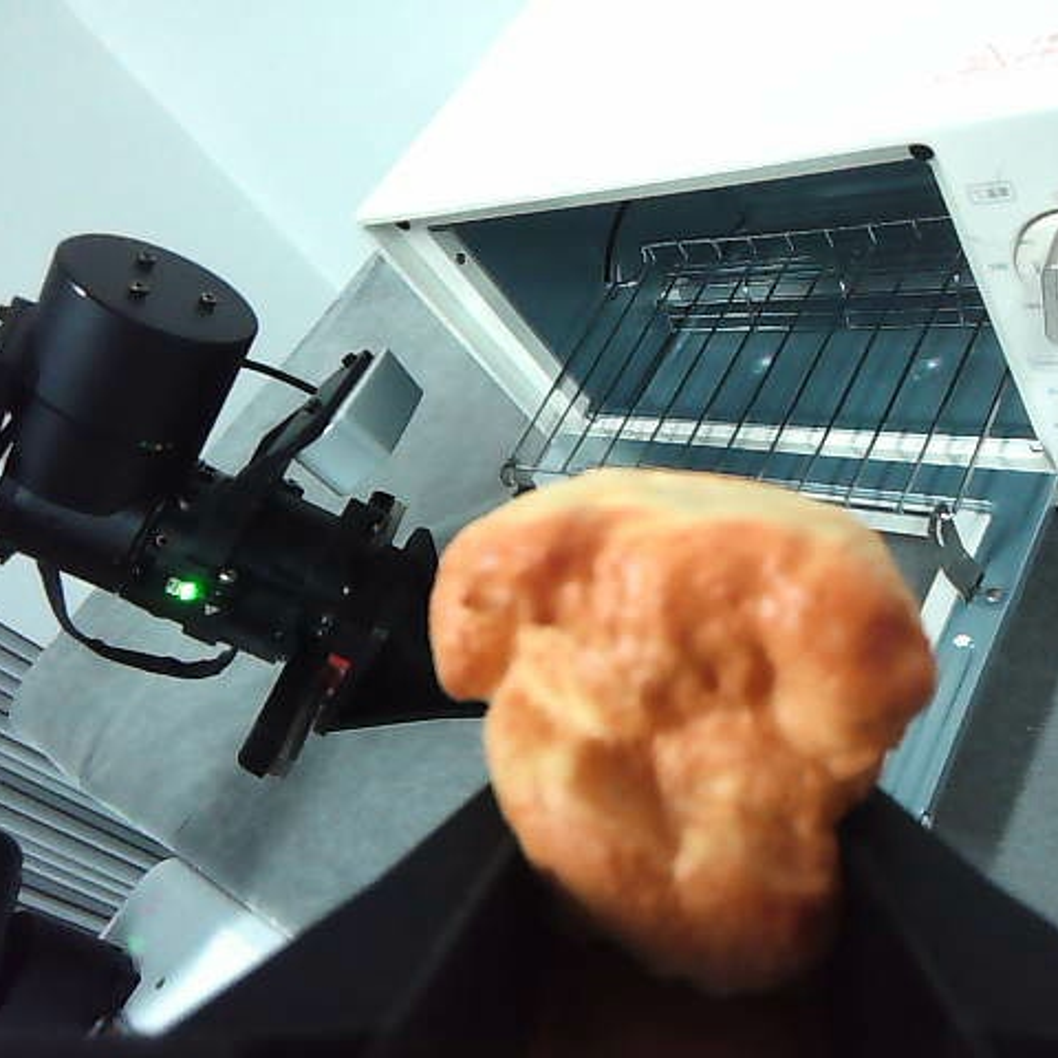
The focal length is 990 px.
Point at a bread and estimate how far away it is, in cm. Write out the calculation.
Pixel: (693, 649)
Opposite edges: (432, 610), (866, 790)
Size in the image = sqrt((866 - 432)**2 + (790 - 610)**2) = 470 px
Physical size ~ 4.2 cm
Distance = focal length * physical size / size in the image = 990 * 4.2 / 470 = 8.8 cm
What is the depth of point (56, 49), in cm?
125.4
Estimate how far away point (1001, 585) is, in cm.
37.7
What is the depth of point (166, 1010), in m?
0.509
